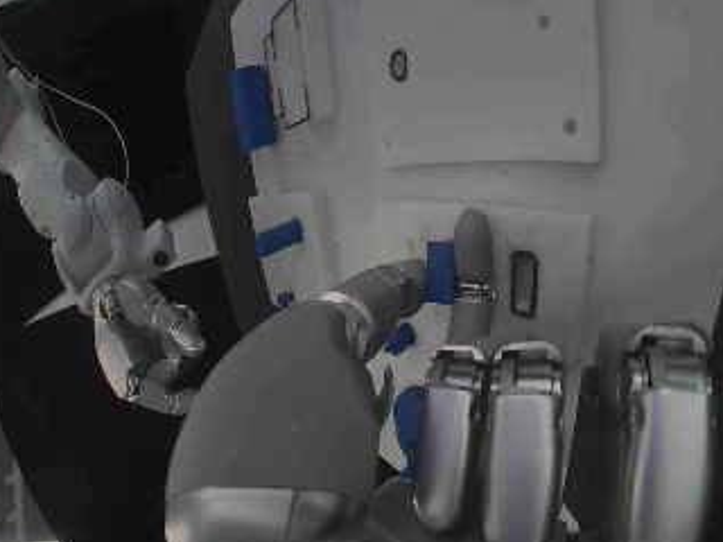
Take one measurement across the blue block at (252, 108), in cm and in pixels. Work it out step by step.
Actual size ≈ 5.8 cm
Endpoints: (247, 66), (257, 147)
Apparent size = √((257 - 247)² + (147 - 66)²) = 82 px
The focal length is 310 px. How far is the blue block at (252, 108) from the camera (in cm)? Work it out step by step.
Depth = focal length × actual size / apparent size = 310 × 5.8 / 82 = 21.9 cm
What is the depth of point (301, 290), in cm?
27.8
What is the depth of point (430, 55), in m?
0.12
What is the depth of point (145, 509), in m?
1.02
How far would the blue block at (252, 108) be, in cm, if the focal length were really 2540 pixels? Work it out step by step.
Depth = focal length × actual size / apparent size = 2540 × 5.8 / 82 = 179.7 cm
